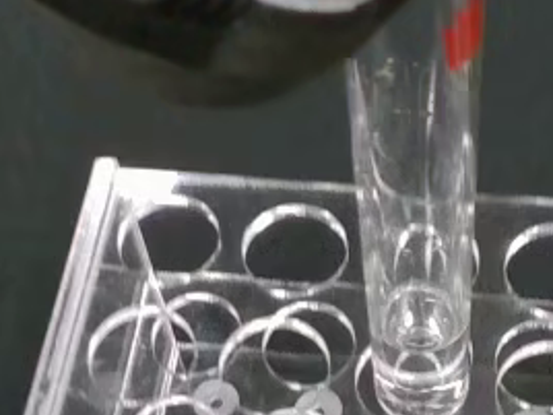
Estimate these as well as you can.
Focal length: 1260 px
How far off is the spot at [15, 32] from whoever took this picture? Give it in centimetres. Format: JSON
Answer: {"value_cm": 36.9}
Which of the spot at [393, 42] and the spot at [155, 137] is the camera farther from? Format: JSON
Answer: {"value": "spot at [155, 137]"}
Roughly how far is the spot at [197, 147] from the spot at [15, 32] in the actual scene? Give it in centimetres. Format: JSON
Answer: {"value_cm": 7.1}
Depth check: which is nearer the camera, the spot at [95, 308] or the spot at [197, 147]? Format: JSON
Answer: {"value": "spot at [95, 308]"}
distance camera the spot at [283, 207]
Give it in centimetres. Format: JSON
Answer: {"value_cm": 24.0}
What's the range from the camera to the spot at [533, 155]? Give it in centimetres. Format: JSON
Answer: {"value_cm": 32.6}
